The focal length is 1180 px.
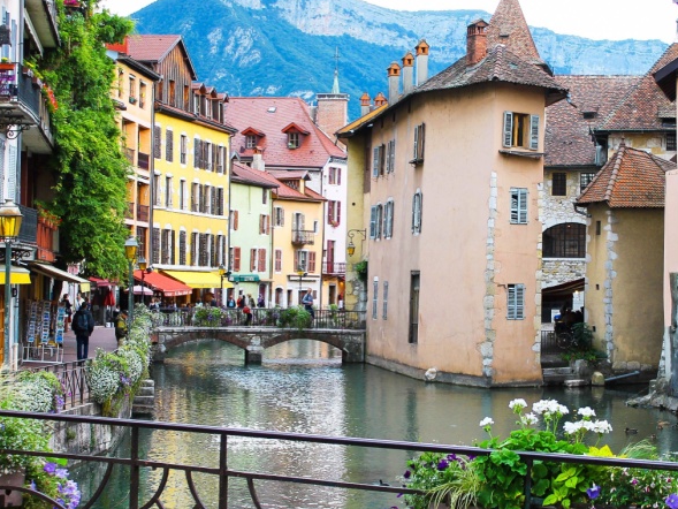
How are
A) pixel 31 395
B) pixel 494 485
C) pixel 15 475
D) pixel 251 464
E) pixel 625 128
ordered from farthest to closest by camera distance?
pixel 625 128 → pixel 251 464 → pixel 31 395 → pixel 15 475 → pixel 494 485

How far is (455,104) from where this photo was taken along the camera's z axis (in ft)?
127

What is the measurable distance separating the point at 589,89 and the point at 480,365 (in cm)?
2594

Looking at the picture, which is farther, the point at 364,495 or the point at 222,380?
the point at 222,380

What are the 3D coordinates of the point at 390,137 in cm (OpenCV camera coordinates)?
(205, -463, 4666)

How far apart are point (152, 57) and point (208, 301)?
14411 millimetres

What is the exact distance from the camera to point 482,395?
34895 millimetres

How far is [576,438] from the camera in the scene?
20.1 ft

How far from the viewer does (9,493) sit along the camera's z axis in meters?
5.95

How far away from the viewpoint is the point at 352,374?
4254cm

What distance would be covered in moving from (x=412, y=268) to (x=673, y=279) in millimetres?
13062

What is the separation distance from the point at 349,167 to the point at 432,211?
15050 millimetres

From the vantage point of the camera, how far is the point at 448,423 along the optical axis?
93.5ft

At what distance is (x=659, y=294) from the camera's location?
128ft

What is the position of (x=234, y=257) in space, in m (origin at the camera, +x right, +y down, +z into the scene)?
(-6.32, 0.18, 71.82)

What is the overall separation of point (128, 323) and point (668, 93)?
57.8 feet

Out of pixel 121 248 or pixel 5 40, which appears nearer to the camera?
pixel 5 40

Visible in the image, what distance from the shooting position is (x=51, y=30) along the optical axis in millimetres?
31691

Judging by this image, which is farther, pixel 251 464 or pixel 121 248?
pixel 121 248

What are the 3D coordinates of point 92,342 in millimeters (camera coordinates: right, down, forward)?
(-7724, 2769, 37540)

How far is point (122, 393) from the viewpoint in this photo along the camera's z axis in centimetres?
2398

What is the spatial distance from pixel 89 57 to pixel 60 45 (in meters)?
0.92

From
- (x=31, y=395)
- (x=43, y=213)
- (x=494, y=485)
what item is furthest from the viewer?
(x=43, y=213)
